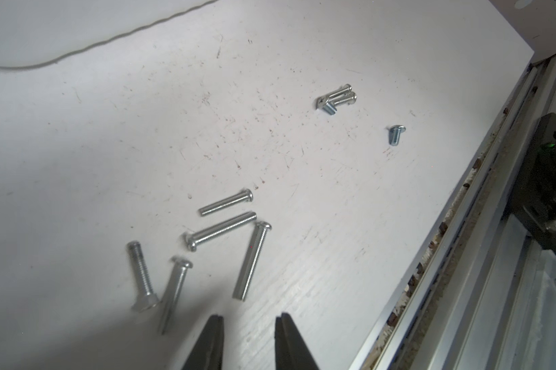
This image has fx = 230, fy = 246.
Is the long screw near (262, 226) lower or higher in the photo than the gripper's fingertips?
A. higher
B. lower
A
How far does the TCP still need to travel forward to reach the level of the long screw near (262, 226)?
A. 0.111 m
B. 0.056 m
B
